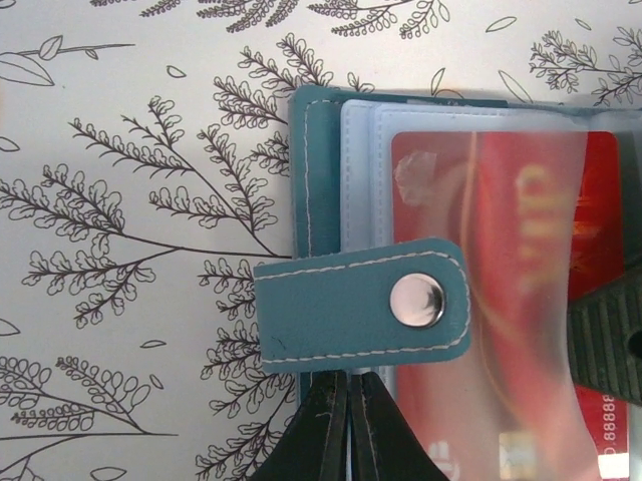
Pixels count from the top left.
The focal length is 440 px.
(1) Looking at this photo, would you say the surface at column 590, row 48 is nearer to the camera than the surface at column 247, row 121?
Solution: nope
(2) Does the surface at column 47, row 461 or the surface at column 486, row 71 sit farther from the camera? Answer in a sentence.
Solution: The surface at column 486, row 71 lies farther out.
(3) Give me the range from the camera to the surface at column 17, row 226. Measure in cm. Tell me briefly.
Solution: Somewhere near 9.1 centimeters.
